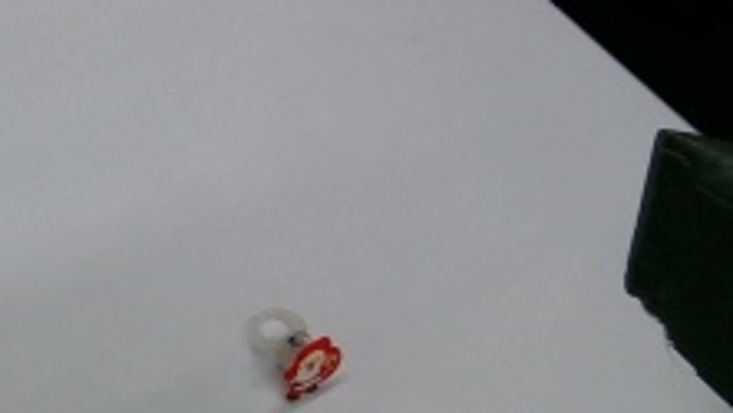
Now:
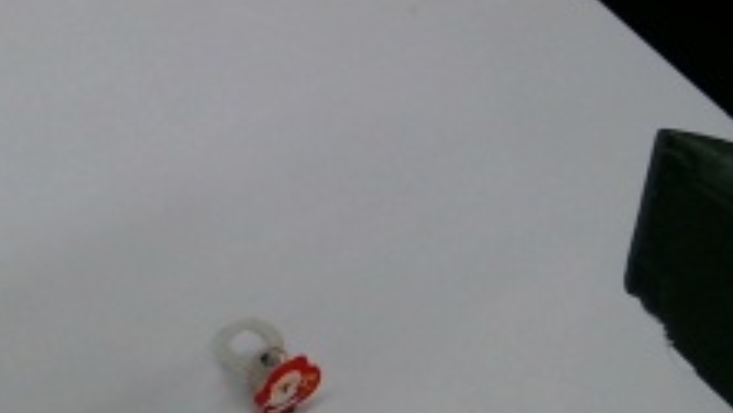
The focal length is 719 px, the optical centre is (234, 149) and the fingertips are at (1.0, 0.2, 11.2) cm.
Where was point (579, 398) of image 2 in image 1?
[575, 386]
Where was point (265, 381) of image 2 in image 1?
[293, 360]
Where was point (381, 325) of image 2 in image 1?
[394, 316]
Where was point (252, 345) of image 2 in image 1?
[279, 330]
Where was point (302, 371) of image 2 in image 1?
[325, 351]
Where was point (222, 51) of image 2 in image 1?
[242, 74]
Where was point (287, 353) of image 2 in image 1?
[312, 336]
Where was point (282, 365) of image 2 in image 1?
[308, 345]
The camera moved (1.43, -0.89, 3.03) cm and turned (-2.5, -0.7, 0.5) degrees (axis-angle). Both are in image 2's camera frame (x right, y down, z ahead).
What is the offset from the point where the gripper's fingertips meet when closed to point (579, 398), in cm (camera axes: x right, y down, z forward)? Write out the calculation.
In image 1: (575, 386)
Lens distortion: small
Without the rotation = (575, 386) rotated by (2.5, 0.7, -0.5) degrees = (583, 350)
Shift in y = 350 − 398 = -48 px
Pixels from centre = 350 − 149 = 201 px
Depth = (focal length × move down − pixels from centre × move ahead) / shift = (719 × (-0.89) − 201 × 3.03) / (-48) = (-639.91 − 609.03) / (-48) = -1248.94 / (-48) = 26.0 cm
Right of the camera ≈ 12.6 cm
Down from the camera ≈ 9.1 cm
From the fingertips = (right, down, depth) − fingertips = (12.6, 9.1, 26.0) − (1.0, 0.2, 11.2) = (11.6, 8.9, 14.8) cm
Would the fingertips close on that exact spot? no
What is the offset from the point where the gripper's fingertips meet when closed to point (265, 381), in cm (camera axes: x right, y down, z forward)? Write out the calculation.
In image 1: (293, 360)
Lens distortion: small
Without the rotation = (293, 360) rotated by (2.5, 0.7, -0.5) degrees = (303, 326)
Shift in y = 326 − 381 = -55 px
Pixels from centre = 326 − 149 = 177 px
Depth = (focal length × move down − pixels from centre × move ahead) / shift = (719 × (-0.89) − 177 × 3.03) / (-55) = (-639.91 − 536.31) / (-55) = -1176.22 / (-55) = 21.4 cm
Right of the camera = (x − centre x) × depth / focal length = (265 − 234) × 21.4 / 719 = 0.9 cm
Down from the camera = (y − centre y) × depth / focal length = (381 − 149) × 21.4 / 719 = 6.9 cm
From the fingertips = (right, down, depth) − fingertips = (0.9, 6.9, 21.4) − (1.0, 0.2, 11.2) = (-0.1, 6.7, 10.2) cm
Would the fingertips close on that exact spot? no
